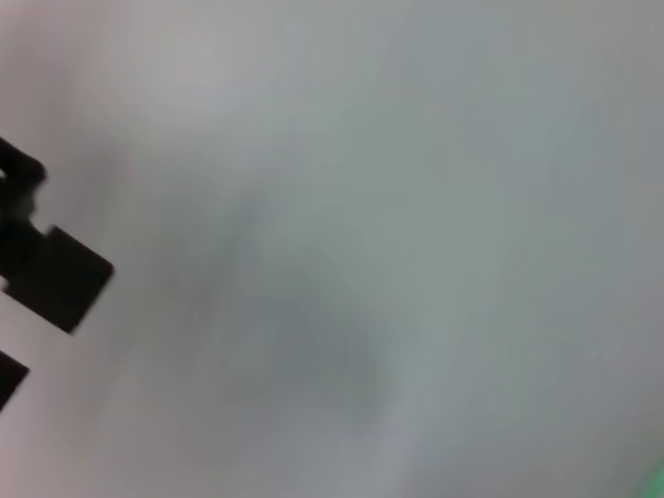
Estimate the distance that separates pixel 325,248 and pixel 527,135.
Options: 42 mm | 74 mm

74 mm

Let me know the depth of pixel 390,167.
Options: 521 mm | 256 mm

256 mm

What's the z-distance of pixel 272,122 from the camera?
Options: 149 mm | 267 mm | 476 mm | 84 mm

267 mm

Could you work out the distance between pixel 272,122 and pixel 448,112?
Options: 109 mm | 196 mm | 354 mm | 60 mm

60 mm

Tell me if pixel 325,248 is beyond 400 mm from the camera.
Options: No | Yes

No

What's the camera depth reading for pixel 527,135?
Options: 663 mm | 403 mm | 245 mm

245 mm

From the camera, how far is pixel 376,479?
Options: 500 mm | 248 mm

248 mm

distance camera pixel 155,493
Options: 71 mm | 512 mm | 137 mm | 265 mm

265 mm

